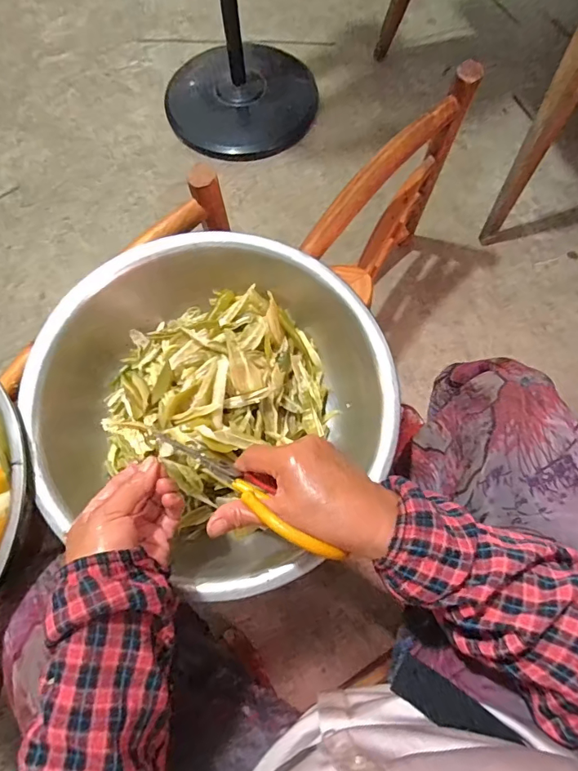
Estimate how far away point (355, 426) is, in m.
0.442
